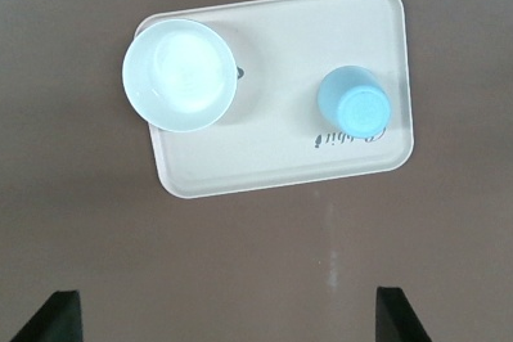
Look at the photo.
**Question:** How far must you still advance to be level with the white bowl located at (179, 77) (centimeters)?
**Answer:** Around 40.4cm to go.

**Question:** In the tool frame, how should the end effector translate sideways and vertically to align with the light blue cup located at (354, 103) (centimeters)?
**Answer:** Go 10.1cm to the right and 3.9cm up.

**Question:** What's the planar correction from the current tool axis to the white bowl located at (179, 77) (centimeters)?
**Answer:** Shift 8.4cm to the left and 6.3cm up.

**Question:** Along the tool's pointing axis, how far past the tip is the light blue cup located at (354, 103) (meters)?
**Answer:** Around 0.340m to go.

